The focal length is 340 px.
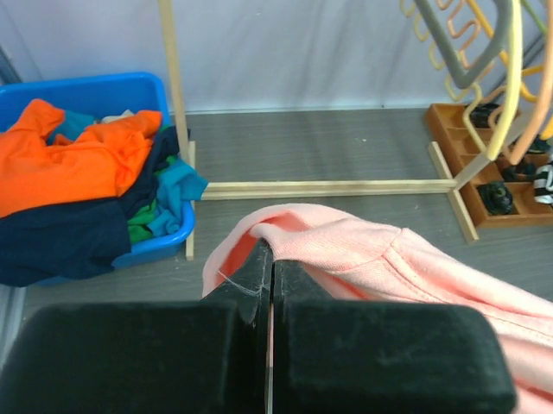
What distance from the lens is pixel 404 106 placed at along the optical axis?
935 millimetres

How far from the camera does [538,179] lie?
2.500 feet

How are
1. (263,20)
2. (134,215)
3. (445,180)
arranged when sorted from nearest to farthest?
1. (134,215)
2. (263,20)
3. (445,180)

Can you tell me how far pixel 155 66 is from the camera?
713 mm

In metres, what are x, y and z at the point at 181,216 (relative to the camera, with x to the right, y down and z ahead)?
(-0.150, 0.014, 0.537)

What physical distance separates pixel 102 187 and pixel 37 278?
14.3 centimetres

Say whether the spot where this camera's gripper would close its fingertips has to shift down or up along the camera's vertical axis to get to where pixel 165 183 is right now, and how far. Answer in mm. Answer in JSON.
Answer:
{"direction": "up", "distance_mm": 55}

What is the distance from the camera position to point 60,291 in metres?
0.572

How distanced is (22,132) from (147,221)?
0.222 metres

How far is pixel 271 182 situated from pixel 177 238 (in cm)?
25.0

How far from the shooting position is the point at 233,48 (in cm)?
71.2

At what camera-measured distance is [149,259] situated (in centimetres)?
59.7

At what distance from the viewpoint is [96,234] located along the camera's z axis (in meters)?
0.439

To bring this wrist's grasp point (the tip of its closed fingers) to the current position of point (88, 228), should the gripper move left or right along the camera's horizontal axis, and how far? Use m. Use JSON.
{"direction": "left", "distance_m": 0.243}

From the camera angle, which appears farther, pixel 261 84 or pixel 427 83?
pixel 427 83

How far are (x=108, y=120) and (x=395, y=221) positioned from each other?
2.061 ft

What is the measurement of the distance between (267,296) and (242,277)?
0.53 inches

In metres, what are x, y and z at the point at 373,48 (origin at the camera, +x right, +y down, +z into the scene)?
(0.225, -0.370, 0.778)

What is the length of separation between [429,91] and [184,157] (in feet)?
2.375

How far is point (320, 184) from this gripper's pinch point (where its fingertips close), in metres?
0.577

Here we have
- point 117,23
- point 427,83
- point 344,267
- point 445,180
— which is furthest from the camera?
point 427,83

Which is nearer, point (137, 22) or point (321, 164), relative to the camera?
point (137, 22)

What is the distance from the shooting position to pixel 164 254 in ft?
1.961

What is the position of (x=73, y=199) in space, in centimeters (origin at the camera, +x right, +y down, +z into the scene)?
(-27.6, -1.2, 45.6)

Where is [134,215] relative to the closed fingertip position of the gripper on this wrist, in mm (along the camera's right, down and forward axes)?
(-211, -7, 357)

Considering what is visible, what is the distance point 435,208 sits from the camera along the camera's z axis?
30.30 inches
